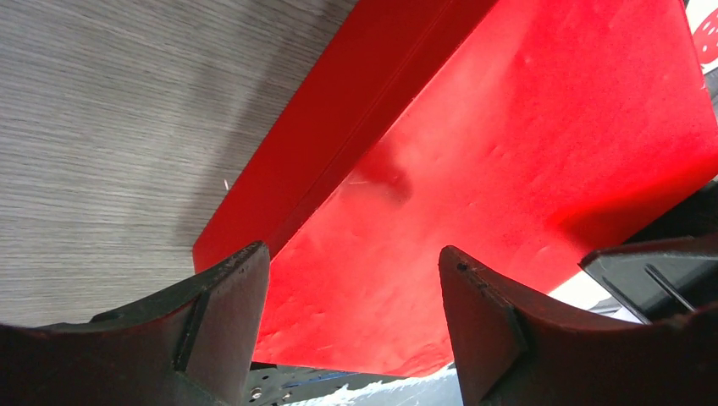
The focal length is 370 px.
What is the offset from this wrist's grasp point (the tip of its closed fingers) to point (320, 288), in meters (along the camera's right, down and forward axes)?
(-0.016, 0.022, 0.026)

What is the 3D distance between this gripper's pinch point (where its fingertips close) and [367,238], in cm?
1.6

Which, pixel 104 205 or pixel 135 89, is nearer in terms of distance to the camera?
pixel 135 89

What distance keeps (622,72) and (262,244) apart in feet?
0.536

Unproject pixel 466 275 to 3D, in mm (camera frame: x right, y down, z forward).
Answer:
(33, 21, 111)

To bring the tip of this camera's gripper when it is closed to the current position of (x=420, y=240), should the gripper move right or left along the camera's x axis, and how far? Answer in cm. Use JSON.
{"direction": "right", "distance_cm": 3.2}

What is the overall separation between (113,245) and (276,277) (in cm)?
10.4

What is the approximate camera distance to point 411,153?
140 millimetres

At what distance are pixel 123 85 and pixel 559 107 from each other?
0.182 metres

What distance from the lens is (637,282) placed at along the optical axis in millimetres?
209

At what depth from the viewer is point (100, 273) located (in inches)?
8.08

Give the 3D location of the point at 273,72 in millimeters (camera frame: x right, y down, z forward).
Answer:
(-40, -63, 174)

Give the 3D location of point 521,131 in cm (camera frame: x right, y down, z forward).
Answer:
(6.8, -3.1, 15.1)

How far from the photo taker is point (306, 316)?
188 millimetres

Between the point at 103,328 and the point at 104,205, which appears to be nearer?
the point at 103,328

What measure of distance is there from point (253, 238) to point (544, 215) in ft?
0.499

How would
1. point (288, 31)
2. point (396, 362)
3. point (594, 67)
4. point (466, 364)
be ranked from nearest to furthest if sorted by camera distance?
1. point (466, 364)
2. point (594, 67)
3. point (288, 31)
4. point (396, 362)

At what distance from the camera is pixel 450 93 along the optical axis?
0.128 m

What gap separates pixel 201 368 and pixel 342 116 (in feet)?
0.338

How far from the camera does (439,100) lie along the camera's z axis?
0.421 ft

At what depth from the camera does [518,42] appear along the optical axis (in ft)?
0.406

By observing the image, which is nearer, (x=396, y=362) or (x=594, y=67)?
(x=594, y=67)

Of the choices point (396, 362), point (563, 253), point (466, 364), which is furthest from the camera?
point (396, 362)

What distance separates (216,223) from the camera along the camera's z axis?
0.204 meters

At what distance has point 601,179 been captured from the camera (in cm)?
19.3

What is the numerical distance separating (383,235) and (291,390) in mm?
301

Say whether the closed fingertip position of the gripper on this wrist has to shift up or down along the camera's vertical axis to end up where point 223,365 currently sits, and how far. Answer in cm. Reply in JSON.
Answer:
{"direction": "down", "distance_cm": 2.6}
